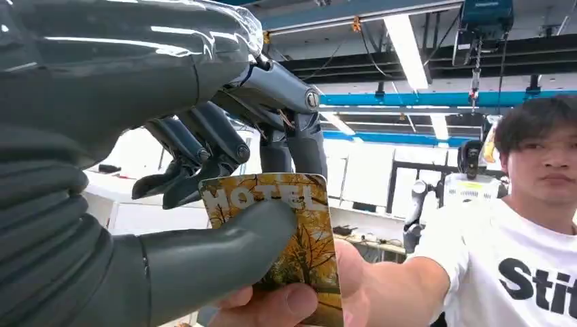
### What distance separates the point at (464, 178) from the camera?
5.2ft

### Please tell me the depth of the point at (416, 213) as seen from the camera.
5.7ft

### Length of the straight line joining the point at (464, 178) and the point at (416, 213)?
1.1ft

